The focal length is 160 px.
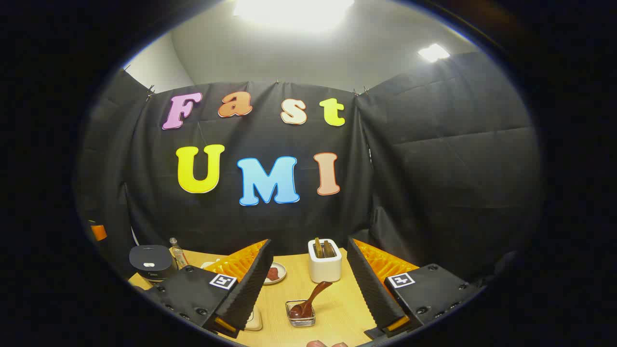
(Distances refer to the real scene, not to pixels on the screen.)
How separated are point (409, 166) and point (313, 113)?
0.761 metres

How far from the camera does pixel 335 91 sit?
1.142 metres

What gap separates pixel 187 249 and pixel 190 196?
0.412 meters

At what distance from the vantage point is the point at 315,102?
105.5 cm

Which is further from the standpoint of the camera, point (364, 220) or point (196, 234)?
point (364, 220)

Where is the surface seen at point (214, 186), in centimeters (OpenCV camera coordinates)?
(-54.2, 5.7, 77.7)

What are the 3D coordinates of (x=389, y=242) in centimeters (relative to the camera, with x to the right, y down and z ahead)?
(51.4, 46.3, 79.7)

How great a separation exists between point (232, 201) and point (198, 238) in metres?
0.373

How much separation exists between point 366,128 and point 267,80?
0.943 metres

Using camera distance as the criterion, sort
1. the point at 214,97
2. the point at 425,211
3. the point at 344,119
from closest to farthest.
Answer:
1. the point at 425,211
2. the point at 214,97
3. the point at 344,119

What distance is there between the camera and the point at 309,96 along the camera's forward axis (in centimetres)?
104.4

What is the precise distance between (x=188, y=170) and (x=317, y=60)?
1457 millimetres

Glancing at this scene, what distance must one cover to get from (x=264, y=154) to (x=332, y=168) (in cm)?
45.0

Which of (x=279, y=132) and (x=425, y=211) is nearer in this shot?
(x=425, y=211)

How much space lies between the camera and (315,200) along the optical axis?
3.127ft

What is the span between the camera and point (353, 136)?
1099 mm

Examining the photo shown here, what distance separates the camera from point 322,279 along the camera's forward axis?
49.6cm

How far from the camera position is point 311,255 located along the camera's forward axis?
53.6 centimetres

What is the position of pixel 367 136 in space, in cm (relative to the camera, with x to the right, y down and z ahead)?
(46.5, -36.8, 110.9)

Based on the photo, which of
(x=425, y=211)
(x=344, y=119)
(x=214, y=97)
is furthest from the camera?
(x=344, y=119)

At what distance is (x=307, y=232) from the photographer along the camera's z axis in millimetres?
914

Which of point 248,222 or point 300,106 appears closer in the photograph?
point 248,222

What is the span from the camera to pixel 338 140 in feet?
3.523
